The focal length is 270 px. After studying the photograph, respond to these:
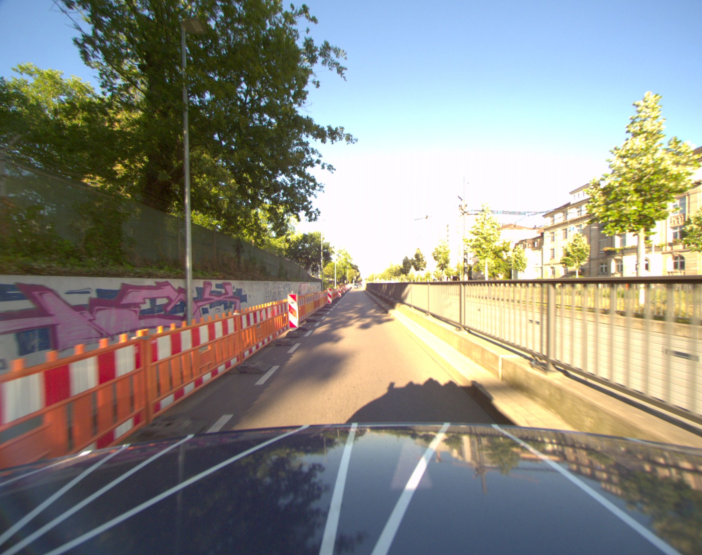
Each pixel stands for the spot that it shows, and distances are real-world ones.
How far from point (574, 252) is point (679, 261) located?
70.2 ft

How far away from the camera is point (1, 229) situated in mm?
5179

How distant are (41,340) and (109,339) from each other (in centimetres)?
119

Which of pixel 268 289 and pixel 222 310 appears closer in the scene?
pixel 222 310

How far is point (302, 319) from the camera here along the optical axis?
10.9 metres

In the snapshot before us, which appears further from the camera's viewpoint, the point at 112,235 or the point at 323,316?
the point at 323,316

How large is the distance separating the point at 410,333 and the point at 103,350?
22.9 ft

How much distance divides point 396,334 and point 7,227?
8.96 meters

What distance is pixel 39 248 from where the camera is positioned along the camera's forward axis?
5.79 m

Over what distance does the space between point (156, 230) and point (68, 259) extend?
3.03 metres

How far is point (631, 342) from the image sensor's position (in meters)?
6.98

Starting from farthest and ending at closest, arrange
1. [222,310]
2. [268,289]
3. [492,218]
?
[492,218] > [268,289] > [222,310]

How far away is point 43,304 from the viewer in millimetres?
4321

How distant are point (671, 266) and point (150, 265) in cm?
5657

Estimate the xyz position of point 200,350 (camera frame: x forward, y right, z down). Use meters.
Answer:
(3.94, -2.17, 1.06)

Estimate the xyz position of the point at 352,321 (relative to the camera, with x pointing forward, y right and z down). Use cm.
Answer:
(1181, 8, 193)

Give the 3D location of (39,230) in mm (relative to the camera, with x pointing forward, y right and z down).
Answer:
(5869, -6526, -976)

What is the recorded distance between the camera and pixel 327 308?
17806 mm

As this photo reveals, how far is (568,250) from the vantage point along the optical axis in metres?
27.8

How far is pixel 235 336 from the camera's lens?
16.2 ft

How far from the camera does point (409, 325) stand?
9222 millimetres

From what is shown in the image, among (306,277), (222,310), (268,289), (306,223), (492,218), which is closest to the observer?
(222,310)
